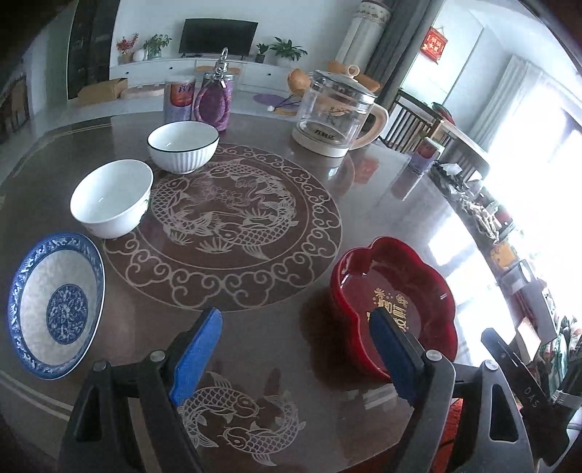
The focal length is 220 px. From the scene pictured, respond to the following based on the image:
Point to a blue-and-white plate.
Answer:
(55, 306)

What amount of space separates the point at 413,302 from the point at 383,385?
0.406ft

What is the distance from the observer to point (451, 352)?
19.5cm

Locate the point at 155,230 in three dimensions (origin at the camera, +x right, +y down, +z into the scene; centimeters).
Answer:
(-17.2, -2.4, 23.8)

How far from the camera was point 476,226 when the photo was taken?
62.3 centimetres

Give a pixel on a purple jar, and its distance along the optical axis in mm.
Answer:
(215, 98), 338 mm

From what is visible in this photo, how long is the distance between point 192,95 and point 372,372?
51.7 centimetres

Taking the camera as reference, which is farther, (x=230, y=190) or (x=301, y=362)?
(x=230, y=190)

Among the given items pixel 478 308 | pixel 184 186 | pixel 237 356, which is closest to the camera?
pixel 237 356

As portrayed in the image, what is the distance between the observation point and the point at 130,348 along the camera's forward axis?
0.509 ft

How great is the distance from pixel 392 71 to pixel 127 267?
2720mm

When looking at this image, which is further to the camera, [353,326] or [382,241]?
[382,241]

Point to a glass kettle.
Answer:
(337, 115)

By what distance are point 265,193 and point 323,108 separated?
241mm

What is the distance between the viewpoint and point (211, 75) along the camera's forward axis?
302mm

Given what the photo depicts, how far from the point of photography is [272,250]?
0.276m

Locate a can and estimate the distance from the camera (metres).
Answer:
(178, 100), 0.316 metres

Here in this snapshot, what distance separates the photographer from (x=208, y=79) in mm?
307

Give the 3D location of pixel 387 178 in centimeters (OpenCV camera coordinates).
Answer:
(23.9, -18.4, 51.9)

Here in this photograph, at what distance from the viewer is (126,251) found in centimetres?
20.9

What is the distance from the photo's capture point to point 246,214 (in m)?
0.297

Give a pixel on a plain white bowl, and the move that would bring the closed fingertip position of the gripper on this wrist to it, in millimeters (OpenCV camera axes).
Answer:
(111,198), offset (-238, -101, 83)
